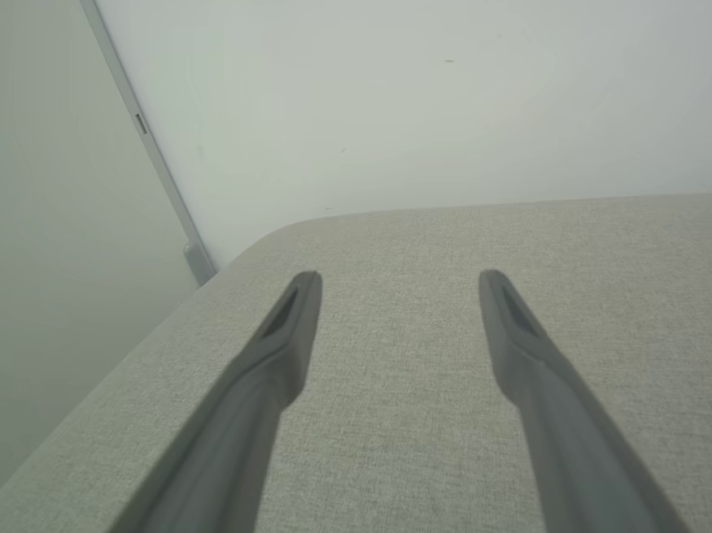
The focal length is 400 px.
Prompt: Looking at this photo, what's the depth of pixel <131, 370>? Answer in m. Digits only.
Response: 0.389

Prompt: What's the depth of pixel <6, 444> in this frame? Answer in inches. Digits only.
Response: 25.8

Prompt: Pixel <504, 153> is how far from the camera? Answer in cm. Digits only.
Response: 62.7

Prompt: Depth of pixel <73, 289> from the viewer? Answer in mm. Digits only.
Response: 747

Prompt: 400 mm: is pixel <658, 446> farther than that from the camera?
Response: No.

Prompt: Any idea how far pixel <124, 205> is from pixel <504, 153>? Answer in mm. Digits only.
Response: 717

